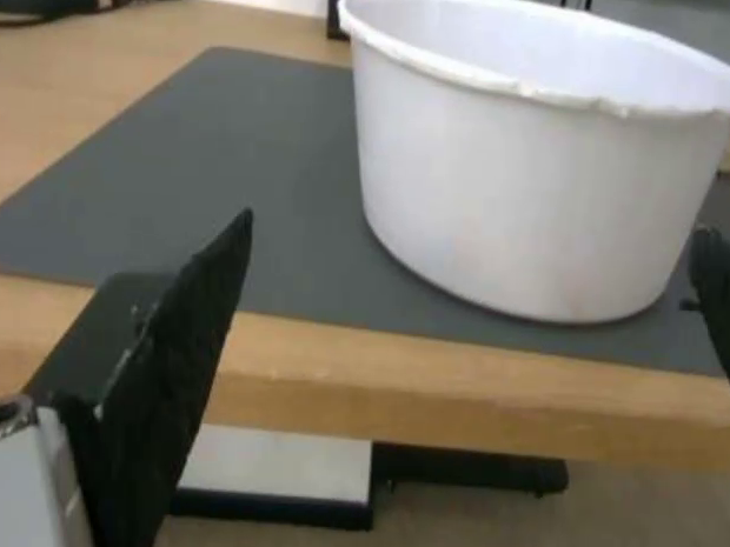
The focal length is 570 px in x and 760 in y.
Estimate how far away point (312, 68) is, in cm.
60.2
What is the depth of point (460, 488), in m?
1.296
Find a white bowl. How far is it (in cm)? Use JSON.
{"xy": [544, 142], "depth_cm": 24.5}
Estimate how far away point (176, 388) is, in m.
0.095
